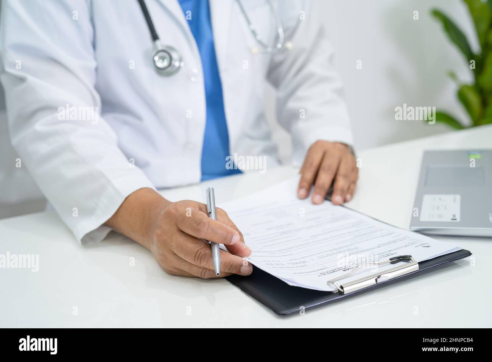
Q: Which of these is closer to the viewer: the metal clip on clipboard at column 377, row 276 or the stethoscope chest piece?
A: For the metal clip on clipboard at column 377, row 276 versus the stethoscope chest piece, closer to the camera is the metal clip on clipboard.
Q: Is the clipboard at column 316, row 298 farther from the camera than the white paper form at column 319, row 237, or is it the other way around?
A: Comparing the clipboard at column 316, row 298 with the white paper form at column 319, row 237, the object at greater depth is the white paper form.
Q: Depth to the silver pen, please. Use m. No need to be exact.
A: Along the camera's viewing axis, the silver pen is 0.88 metres out.
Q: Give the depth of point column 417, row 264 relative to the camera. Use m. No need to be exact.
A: From where the picture was taken, point column 417, row 264 is about 0.84 metres away.
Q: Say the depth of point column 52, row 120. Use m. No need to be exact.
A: The distance from the camera to point column 52, row 120 comes out to 1.07 metres.
